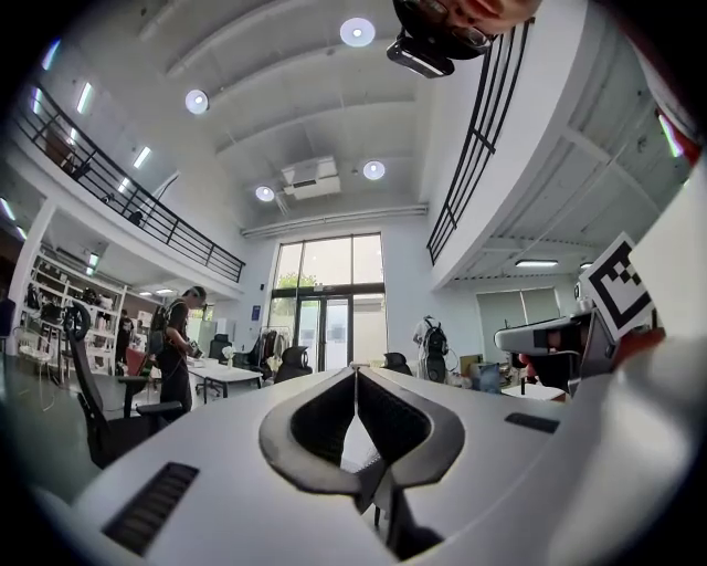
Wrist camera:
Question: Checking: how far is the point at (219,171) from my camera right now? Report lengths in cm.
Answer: Approximately 380.3 cm.

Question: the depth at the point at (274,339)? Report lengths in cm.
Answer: 398.5 cm or so.

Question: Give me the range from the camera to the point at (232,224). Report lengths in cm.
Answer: It's roughly 474.5 cm from the lens.

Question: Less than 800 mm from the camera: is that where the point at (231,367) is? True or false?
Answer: False

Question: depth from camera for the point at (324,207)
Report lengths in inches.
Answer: About 204.5 in from the camera.

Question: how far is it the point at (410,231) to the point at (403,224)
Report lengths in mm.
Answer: Estimated: 313 mm.

